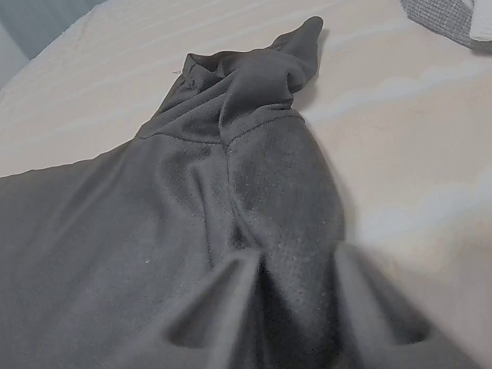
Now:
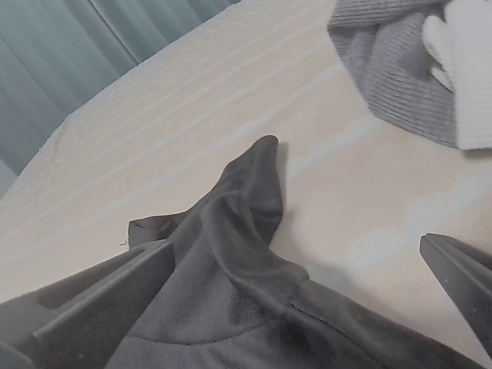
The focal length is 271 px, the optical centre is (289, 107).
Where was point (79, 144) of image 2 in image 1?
[114, 25]
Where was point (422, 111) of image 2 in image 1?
[448, 14]
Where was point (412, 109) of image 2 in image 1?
[441, 12]
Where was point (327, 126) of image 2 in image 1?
[369, 19]
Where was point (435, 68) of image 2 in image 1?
out of view
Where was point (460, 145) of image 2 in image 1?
[471, 36]
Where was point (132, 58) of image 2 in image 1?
out of view
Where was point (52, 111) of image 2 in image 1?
[77, 1]
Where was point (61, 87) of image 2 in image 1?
out of view
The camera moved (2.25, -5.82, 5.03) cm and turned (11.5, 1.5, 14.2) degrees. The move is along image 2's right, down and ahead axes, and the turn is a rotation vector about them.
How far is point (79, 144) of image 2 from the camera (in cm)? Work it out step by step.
In image 1: (114, 25)
Lens distortion: too large to triangulate
Depth ≈ 53.0 cm
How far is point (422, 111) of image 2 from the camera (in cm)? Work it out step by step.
In image 1: (448, 14)
Lens distortion: too large to triangulate
Depth ≈ 13.6 cm
